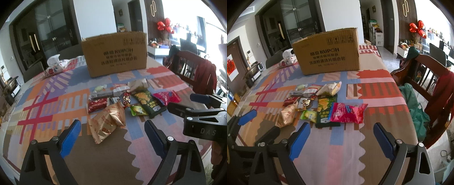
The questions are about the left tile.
Work out how far the small green packet at pixel <138, 110> is from the camera's viewpoint. (in cm) Just the number.
=> 18.1
Let me know the depth of the gold bag at pixel <107, 122>. (in cm) Just the number.
=> 15.1
